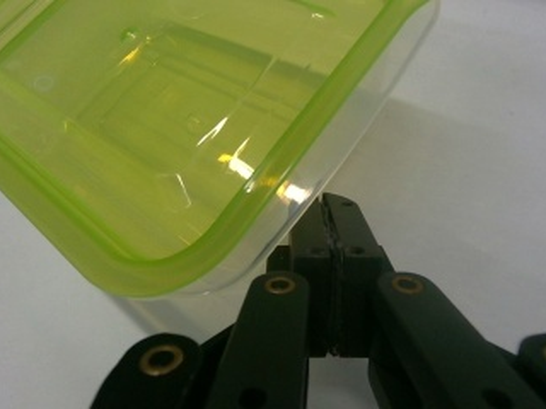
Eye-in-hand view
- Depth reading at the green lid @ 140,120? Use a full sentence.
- From the lens, the green lid @ 140,120 is about 0.179 meters away.
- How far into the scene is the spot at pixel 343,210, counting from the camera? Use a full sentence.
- Measured from the camera, the spot at pixel 343,210 is 0.097 meters away.
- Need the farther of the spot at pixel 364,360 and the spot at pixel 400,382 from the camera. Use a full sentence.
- Between the spot at pixel 364,360 and the spot at pixel 400,382, the object deeper in the scene is the spot at pixel 364,360.
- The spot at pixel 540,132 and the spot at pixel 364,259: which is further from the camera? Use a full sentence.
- Between the spot at pixel 540,132 and the spot at pixel 364,259, the more distant from the lens is the spot at pixel 540,132.
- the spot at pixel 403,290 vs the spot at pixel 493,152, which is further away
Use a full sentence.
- From the camera's viewpoint, the farther of the spot at pixel 403,290 and the spot at pixel 493,152 is the spot at pixel 493,152.
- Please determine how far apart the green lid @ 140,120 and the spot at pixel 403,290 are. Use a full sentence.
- The 3D distance between the green lid @ 140,120 and the spot at pixel 403,290 comes to 0.151 meters.
